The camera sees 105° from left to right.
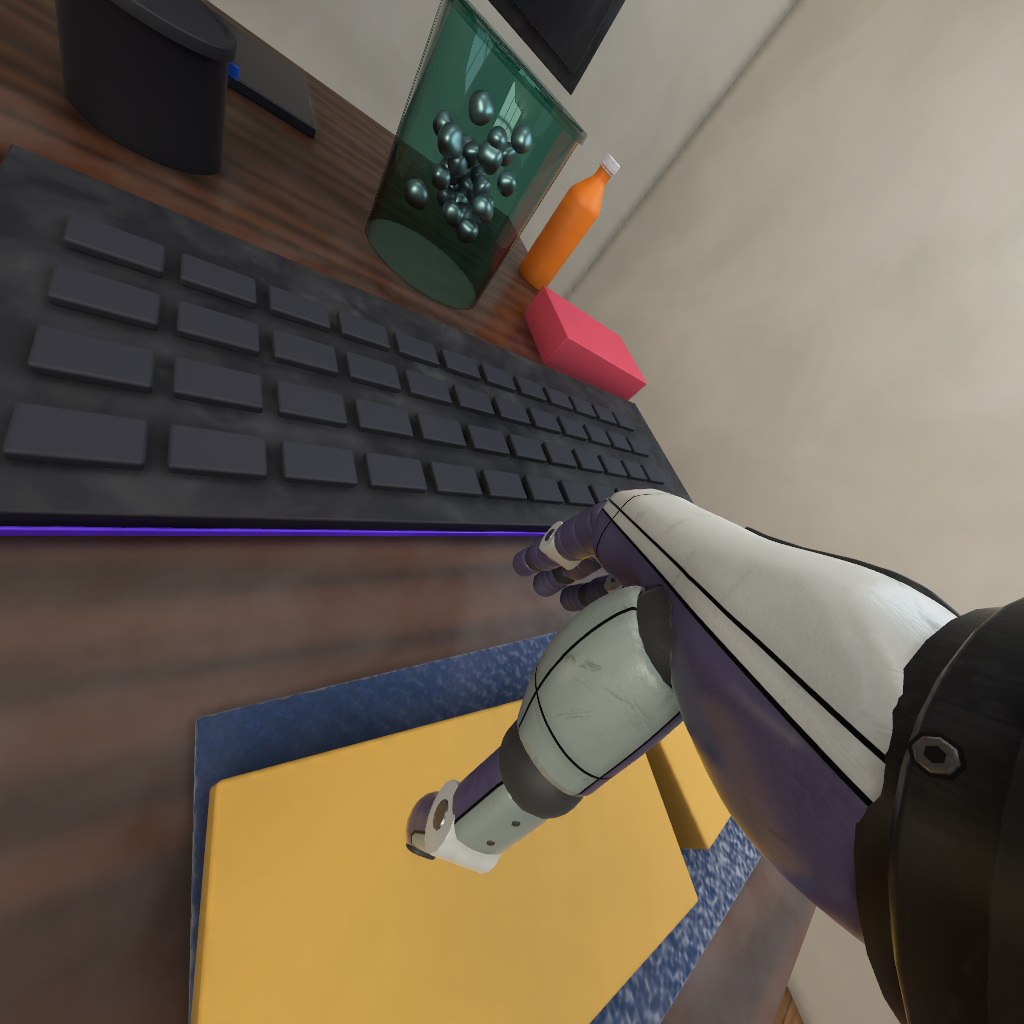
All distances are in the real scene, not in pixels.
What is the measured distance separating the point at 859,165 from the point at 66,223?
174.8cm

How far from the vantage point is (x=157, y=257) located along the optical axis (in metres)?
0.246

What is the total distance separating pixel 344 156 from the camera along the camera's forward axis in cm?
55.0

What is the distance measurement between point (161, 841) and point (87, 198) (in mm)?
366

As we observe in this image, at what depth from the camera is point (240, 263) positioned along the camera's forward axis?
0.971 feet

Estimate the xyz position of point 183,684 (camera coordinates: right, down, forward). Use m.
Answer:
(-0.144, 0.076, 0.169)

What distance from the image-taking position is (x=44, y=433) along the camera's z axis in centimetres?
16.6

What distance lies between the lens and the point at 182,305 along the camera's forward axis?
23.9 centimetres

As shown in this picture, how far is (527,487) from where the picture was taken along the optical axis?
360 mm

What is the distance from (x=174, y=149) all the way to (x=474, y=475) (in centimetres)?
36.9

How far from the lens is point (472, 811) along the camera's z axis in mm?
96

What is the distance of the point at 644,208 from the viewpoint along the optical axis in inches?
64.27

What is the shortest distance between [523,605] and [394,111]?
160.6 cm

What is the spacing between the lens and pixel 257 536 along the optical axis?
21.9 centimetres

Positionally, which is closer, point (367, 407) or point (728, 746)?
point (728, 746)

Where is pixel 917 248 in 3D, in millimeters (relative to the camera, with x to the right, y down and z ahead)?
(1066, -692, 1016)

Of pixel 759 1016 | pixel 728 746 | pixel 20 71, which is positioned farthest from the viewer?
pixel 20 71

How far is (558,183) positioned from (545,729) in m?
1.935

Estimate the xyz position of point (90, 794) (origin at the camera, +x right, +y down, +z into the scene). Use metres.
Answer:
(-0.153, 0.102, 0.140)

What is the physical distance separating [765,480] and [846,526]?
24.8 cm

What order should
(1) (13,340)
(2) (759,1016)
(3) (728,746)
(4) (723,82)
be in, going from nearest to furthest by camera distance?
1. (3) (728,746)
2. (1) (13,340)
3. (2) (759,1016)
4. (4) (723,82)

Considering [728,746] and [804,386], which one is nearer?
[728,746]

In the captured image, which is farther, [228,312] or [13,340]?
[228,312]
